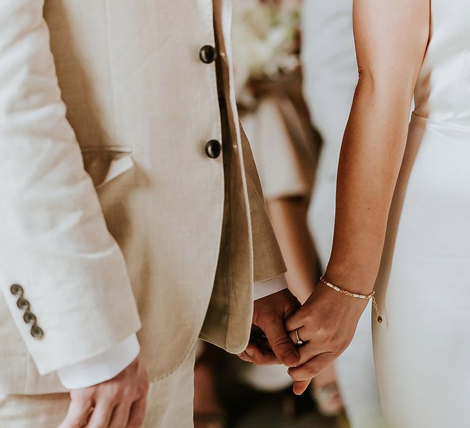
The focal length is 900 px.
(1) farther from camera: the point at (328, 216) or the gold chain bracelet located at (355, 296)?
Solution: point at (328, 216)
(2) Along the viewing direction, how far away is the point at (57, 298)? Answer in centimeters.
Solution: 68.8
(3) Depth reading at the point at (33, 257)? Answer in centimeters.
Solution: 68.5
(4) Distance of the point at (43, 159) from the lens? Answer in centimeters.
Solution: 68.4
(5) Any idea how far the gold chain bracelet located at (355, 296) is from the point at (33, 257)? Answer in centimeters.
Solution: 39.5
